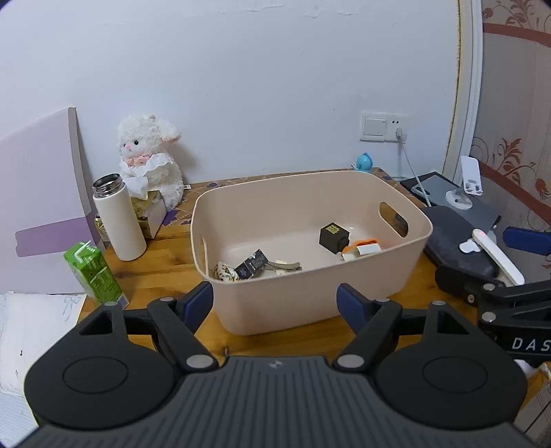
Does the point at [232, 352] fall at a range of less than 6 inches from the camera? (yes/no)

No

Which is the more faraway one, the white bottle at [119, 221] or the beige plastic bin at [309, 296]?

The white bottle

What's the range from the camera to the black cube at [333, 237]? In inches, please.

16.4 inches

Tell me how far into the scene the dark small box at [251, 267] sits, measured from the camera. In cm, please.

35.8 centimeters

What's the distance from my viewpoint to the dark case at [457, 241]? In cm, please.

36.7 centimeters

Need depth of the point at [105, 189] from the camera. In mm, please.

343 millimeters

